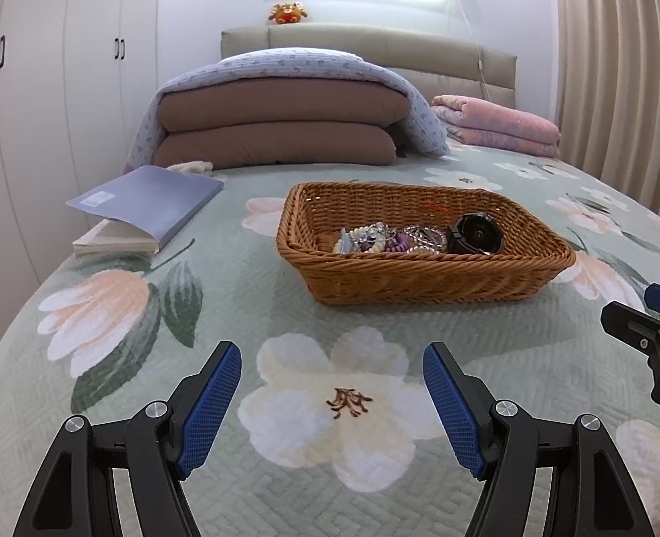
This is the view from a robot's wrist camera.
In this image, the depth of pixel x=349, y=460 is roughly 15.3 centimetres.
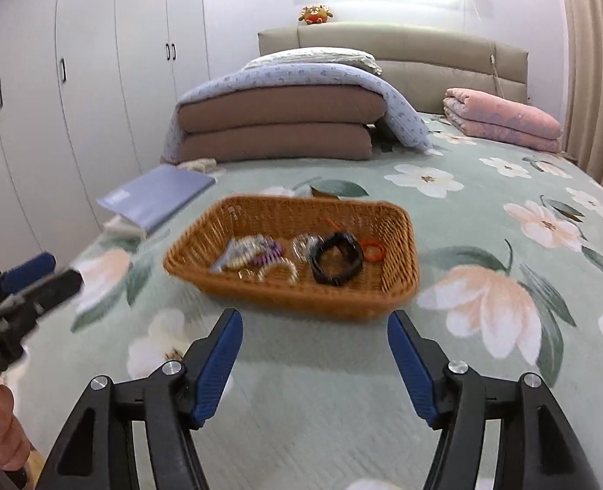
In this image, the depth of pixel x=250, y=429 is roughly 19.3 centimetres.
